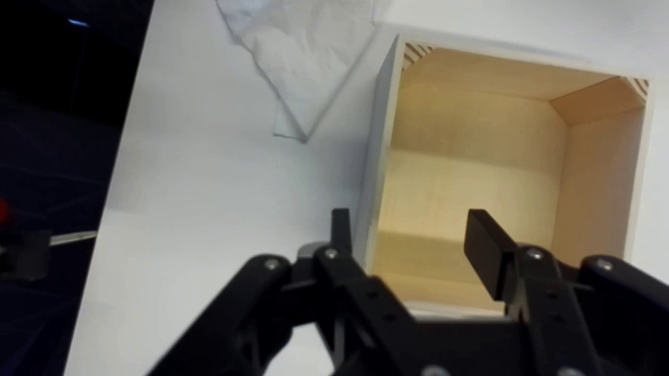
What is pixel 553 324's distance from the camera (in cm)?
8.4

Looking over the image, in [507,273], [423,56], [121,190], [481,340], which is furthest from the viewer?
[121,190]

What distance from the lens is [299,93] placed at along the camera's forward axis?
0.250 meters

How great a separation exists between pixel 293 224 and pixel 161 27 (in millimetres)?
154

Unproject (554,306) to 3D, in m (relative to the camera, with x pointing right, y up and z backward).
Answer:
(0.052, -0.028, -0.091)

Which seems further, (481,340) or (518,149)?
(518,149)

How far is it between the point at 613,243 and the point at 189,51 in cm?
27.6

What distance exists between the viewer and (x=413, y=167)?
0.839 feet

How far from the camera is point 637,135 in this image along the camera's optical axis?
0.204m

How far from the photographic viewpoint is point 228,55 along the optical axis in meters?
0.250

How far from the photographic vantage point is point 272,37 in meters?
0.249

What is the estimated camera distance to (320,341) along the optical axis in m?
0.256

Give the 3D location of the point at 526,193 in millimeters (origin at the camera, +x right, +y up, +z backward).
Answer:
(128, -3, -259)

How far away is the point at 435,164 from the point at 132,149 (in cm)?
19.9

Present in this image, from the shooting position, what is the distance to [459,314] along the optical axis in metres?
0.219

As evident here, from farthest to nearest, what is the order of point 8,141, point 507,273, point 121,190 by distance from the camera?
point 8,141 > point 121,190 > point 507,273

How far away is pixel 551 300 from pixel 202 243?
211mm

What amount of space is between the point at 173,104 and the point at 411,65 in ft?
0.501

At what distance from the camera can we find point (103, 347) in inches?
9.83

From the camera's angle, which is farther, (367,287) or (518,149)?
(518,149)

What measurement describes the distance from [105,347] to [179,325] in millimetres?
49

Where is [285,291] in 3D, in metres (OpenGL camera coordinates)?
(-0.015, -0.030, -0.112)

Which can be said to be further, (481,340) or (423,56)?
(423,56)
